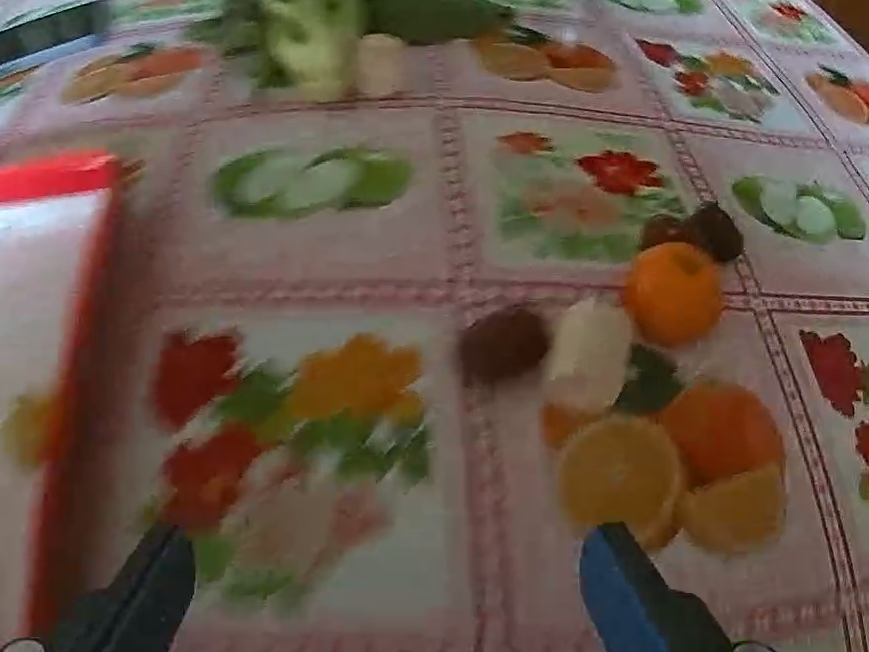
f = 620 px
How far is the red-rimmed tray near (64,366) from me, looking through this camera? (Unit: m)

0.159 m from the camera.

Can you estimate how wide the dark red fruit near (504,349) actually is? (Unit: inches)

Somewhere near 1.2 in.

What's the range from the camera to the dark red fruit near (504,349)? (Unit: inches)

About 7.1 in from the camera.

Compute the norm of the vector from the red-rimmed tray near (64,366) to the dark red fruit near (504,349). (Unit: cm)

About 12.9 cm.

